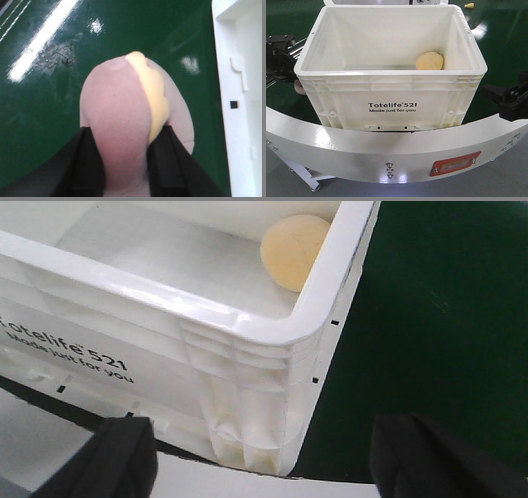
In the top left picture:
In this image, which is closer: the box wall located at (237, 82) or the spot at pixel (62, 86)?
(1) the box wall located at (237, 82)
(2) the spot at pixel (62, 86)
1

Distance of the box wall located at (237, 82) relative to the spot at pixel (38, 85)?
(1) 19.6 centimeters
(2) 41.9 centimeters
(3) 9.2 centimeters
1

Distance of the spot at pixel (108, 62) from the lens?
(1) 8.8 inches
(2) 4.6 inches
2

